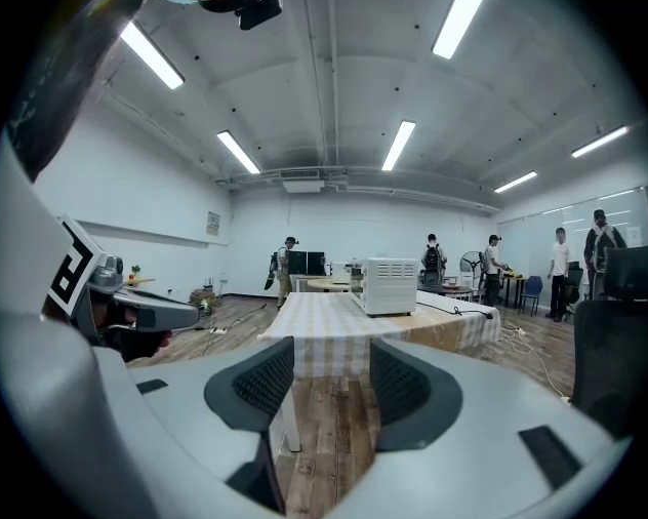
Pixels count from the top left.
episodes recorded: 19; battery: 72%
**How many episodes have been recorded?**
19 episodes

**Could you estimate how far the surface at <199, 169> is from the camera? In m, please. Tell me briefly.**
Maybe 3.0 m.

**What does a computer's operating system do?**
Manages its hardware and runs programs

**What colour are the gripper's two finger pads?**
Dark grey or black

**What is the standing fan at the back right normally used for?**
Blowing air to cool people or a room

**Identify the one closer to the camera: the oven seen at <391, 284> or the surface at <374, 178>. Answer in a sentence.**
The oven seen at <391, 284> is nearer the lens.

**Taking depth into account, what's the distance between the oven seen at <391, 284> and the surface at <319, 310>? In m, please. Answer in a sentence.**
It comes to 0.4 m.

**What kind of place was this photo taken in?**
It is a large indoor room with white walls and a wood-look floor, like a lab or workshop.

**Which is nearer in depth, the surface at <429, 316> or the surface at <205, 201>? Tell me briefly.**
The surface at <429, 316>.

